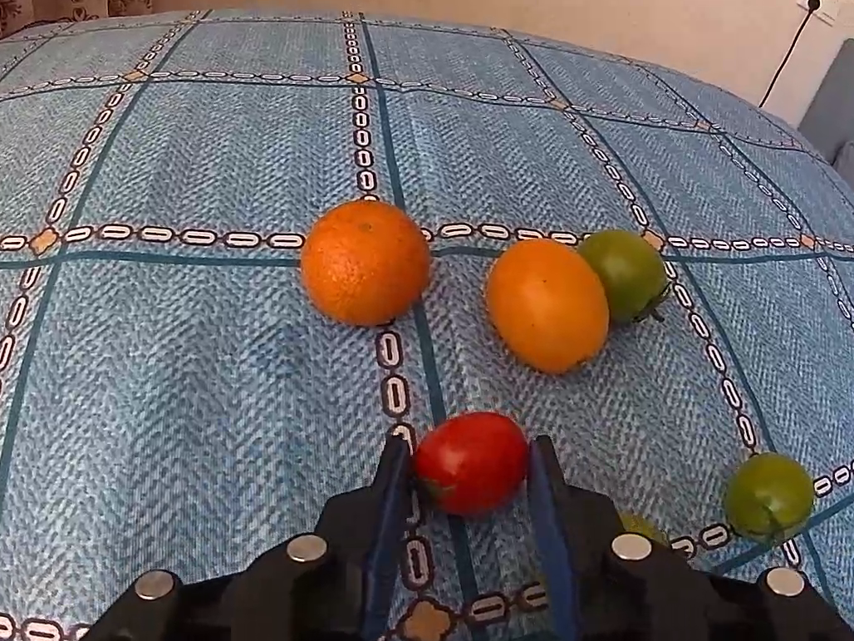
**If a card slides sideways across the lens and the green tomato at (625,262) is still visible after the red tomato at (472,461) is hidden, which side did the card come from, right or left?**
left

**If the oval orange fruit at (366,258) is towed to the left on screen, is it being pulled toward the green tomato at (625,262)?**
no

**When rendering a z-buffer whose values increase with distance from the camera, which has the smaller value, the red tomato at (472,461) or the green tomato at (625,262)?**
the red tomato

**If this image were a map with north pointing up, which of the oval orange fruit at (366,258) or the red tomato at (472,461) would lie further north?**
the oval orange fruit

